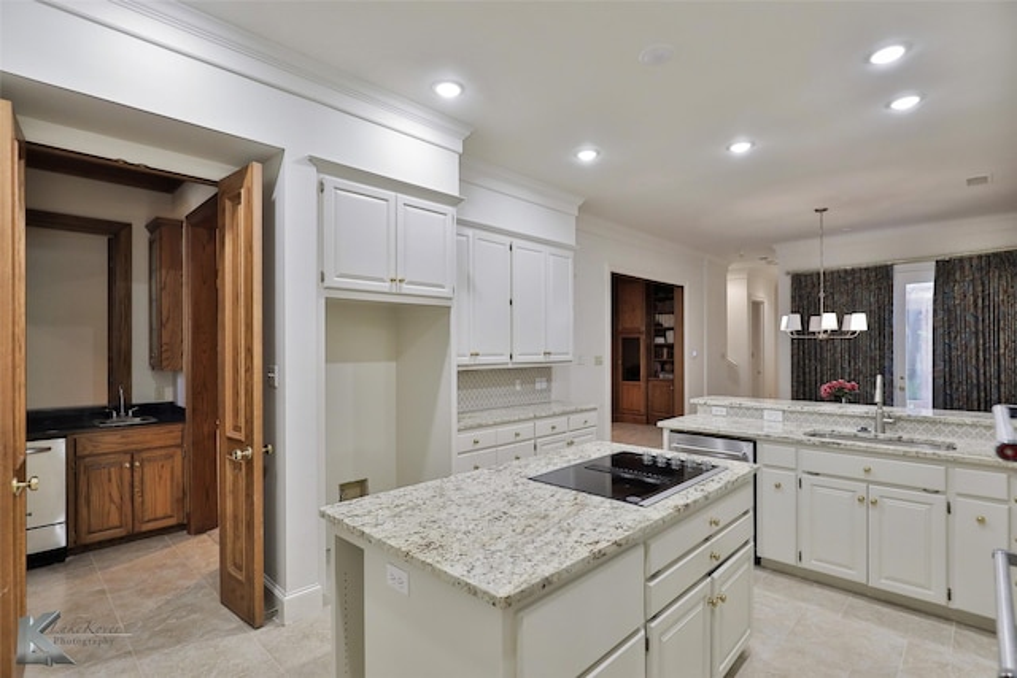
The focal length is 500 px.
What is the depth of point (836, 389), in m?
3.848
